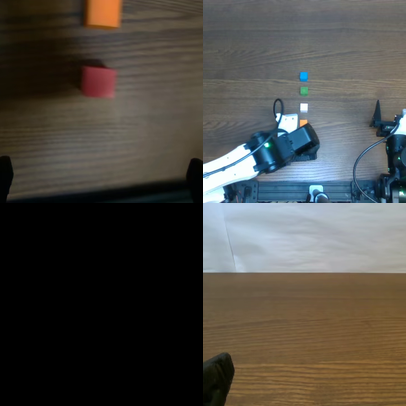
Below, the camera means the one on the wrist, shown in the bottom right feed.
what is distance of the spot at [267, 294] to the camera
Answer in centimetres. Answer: 52
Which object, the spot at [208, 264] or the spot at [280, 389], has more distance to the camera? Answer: spot at [208, 264]
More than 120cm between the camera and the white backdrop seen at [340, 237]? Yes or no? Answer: No.
